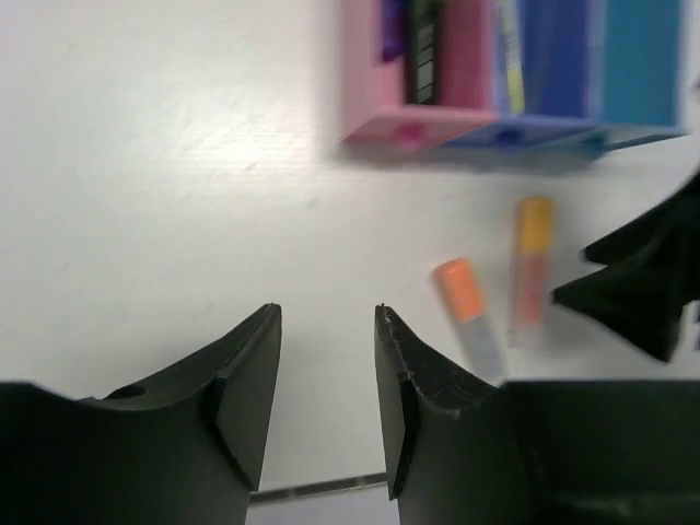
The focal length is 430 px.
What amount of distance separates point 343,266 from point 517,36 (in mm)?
220

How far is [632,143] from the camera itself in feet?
1.027

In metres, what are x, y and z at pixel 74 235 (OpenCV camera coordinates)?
(-0.161, -0.019, 0.256)

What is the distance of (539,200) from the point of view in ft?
1.063

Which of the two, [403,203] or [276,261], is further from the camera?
[403,203]

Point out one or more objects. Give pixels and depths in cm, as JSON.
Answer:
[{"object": "pink bin", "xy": [405, 123], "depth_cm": 25.4}, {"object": "blue bin", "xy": [560, 66], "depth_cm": 29.4}]

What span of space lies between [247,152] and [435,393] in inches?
9.44

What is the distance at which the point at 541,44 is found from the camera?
0.310 meters

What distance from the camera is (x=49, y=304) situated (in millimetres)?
256

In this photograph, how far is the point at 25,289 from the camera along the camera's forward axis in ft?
0.826

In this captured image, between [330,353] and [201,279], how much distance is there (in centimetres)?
10.2

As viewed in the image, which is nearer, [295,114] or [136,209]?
[136,209]

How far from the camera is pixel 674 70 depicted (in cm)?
29.4

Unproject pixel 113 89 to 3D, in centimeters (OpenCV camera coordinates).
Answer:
(-13.8, -10.7, 25.6)

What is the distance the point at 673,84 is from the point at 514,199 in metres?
0.126

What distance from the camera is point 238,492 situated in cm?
9.3

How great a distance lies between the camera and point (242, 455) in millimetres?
95

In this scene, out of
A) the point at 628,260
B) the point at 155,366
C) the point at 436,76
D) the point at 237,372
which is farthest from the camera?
the point at 436,76
